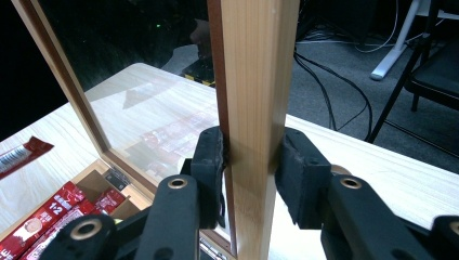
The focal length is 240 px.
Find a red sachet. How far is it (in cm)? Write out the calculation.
Position in the image: (26, 153)
Opposite edges: (17, 147), (26, 162)
Size in the image = √((26 − 17)² + (162 − 147)²) = 17 px
Physical size ≈ 1.5 cm
Depth = focal length × physical size / size in the image = 240 × 1.5 / 17 = 21.2 cm
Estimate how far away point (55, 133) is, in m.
0.454
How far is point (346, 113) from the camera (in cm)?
128.3
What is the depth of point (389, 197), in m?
0.283
